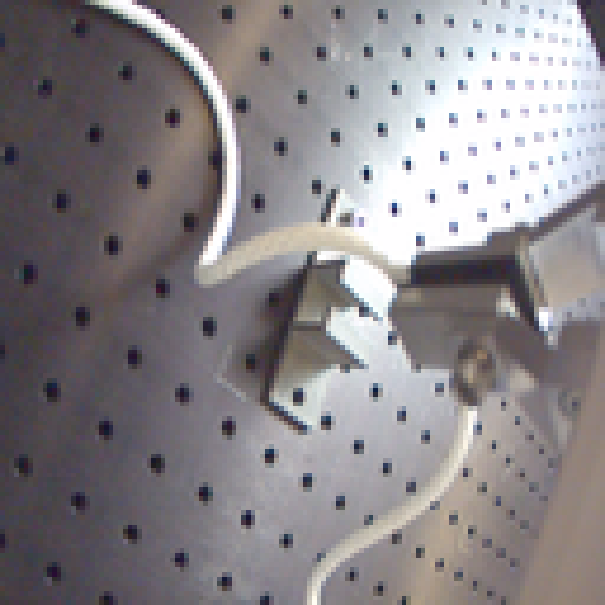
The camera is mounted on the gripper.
* **range to the spot at pixel (68, 120) (metres):** 0.173
* **range to the spot at pixel (196, 512) (metres):** 0.204
* **range to the spot at pixel (219, 25) (metres):** 0.211
* **range to the spot at pixel (82, 531) (metres):** 0.175
* **range to the spot at pixel (11, 314) (metres):** 0.161
* **range to the spot at pixel (144, 531) (metres):** 0.190
* **the spot at pixel (281, 59) distance from viewpoint (metres):** 0.231
